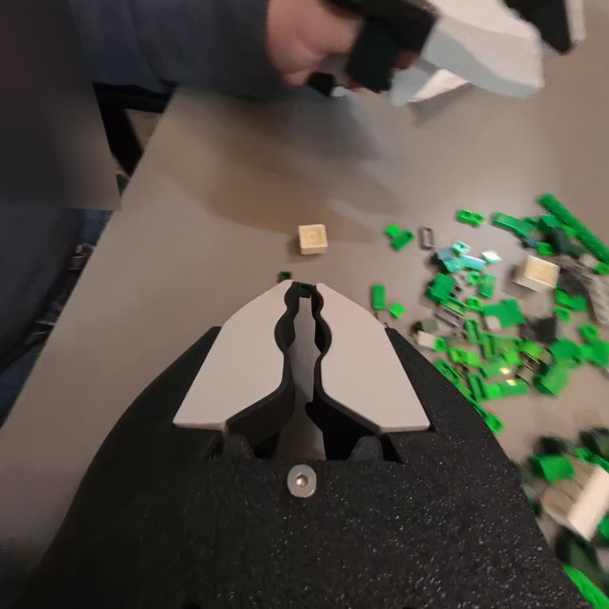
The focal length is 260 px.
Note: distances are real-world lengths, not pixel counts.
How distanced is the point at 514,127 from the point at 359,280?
184 mm

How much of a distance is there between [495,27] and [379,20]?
4.8 cm

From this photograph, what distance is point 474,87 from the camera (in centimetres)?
21.4

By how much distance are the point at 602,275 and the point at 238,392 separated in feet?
0.79

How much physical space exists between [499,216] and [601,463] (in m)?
0.15

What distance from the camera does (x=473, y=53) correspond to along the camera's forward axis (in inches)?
4.31

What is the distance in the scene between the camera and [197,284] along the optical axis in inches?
6.68

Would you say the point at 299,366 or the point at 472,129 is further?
the point at 472,129

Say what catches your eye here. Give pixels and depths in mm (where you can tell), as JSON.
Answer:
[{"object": "small dark green pc", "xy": [305, 290]}, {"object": "cream brick", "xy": [312, 239], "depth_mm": 167}]

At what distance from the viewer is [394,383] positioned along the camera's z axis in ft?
0.24

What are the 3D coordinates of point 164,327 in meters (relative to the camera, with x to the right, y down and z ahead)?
(-0.089, 0.015, 0.162)

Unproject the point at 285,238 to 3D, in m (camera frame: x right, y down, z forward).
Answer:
(-0.013, -0.047, 0.179)

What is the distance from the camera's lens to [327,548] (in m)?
0.04

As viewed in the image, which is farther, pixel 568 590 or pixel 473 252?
pixel 473 252

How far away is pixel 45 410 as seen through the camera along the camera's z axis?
0.15 meters

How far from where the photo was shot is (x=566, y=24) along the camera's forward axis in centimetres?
11.5

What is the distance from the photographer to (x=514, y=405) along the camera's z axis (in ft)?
0.49

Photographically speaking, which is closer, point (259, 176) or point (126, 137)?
point (259, 176)
